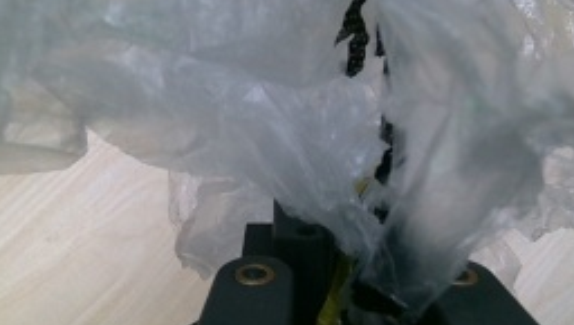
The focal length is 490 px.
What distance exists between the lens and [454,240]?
2.91 inches

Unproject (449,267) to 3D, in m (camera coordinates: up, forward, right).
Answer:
(-0.016, 0.074, 0.025)

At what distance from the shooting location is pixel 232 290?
71 mm

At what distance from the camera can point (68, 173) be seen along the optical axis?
27.3cm

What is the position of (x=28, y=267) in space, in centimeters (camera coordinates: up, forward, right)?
(-5.7, 26.2, -14.1)

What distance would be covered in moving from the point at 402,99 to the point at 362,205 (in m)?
0.02

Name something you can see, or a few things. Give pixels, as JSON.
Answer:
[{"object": "plastic bag", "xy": [258, 72]}]

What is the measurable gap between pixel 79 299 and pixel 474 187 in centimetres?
23.9

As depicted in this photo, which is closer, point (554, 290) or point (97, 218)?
point (554, 290)

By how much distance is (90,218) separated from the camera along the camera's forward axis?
0.27 meters

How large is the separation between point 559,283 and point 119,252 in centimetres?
22.7

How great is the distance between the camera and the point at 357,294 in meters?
0.08

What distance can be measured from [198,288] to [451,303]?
0.20m

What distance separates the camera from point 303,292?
83 millimetres

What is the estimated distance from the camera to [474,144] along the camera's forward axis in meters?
0.07

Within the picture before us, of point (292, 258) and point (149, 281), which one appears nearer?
point (292, 258)

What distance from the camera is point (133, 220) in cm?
26.4

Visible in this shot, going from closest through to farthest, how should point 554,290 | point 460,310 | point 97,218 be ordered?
point 460,310 → point 554,290 → point 97,218
